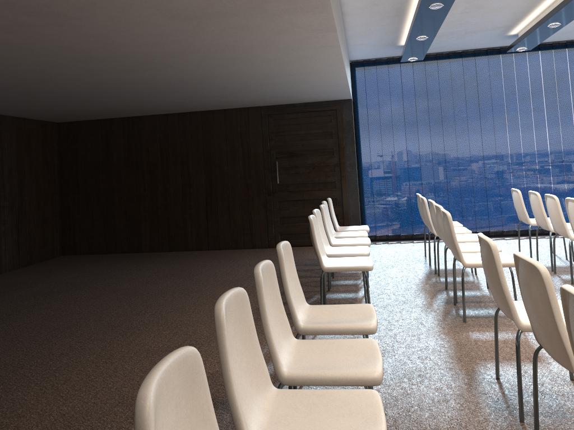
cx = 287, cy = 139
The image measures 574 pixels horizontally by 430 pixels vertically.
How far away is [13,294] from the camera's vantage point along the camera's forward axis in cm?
602

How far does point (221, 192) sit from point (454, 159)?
4.02 m

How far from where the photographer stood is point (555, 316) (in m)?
1.92

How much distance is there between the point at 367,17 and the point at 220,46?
247 centimetres

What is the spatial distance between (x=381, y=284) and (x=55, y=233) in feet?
20.5

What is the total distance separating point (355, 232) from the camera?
20.8 feet

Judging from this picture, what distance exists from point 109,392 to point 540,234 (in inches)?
285

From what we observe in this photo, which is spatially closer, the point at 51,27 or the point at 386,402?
the point at 386,402

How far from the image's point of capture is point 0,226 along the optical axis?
7.55 meters

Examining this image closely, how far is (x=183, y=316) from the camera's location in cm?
467

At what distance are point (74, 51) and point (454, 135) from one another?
619 centimetres

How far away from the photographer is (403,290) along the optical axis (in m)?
5.13

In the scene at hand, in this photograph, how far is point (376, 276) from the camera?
19.1 ft

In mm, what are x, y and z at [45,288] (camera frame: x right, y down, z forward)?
(-3086, 1908, 6268)

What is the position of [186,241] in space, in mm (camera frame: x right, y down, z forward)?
(-1771, 1794, 8648)

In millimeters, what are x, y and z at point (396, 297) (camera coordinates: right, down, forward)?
(1084, 1571, 4886)

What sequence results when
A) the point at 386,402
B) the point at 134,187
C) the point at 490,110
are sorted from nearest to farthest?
the point at 386,402, the point at 490,110, the point at 134,187

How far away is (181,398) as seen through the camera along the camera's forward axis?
1.22m

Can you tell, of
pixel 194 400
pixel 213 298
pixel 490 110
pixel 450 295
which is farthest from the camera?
pixel 490 110

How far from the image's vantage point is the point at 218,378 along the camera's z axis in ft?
10.5

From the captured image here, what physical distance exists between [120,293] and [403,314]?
3.33 meters

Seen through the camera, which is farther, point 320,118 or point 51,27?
point 320,118
